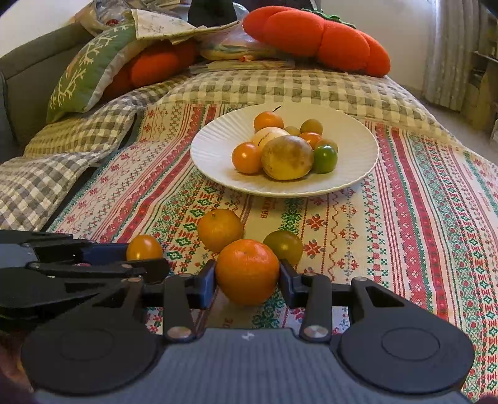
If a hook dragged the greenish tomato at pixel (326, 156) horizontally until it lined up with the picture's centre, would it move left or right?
left

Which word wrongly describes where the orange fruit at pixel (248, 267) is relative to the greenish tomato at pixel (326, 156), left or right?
right

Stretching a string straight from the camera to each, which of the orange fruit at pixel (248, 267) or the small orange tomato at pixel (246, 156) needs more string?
the small orange tomato

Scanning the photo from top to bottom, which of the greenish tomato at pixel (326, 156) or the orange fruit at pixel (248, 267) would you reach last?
the orange fruit

